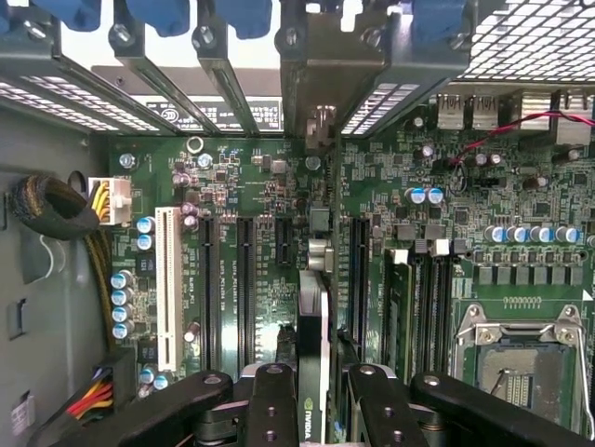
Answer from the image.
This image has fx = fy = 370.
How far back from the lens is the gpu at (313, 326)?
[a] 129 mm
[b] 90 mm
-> [a]
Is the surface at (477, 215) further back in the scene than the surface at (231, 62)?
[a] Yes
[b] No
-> [a]
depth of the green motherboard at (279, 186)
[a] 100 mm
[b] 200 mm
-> [b]
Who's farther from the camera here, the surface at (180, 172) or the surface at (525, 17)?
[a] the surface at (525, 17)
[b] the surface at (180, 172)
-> [b]
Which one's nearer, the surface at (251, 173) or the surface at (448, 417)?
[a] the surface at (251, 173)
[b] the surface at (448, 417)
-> [b]
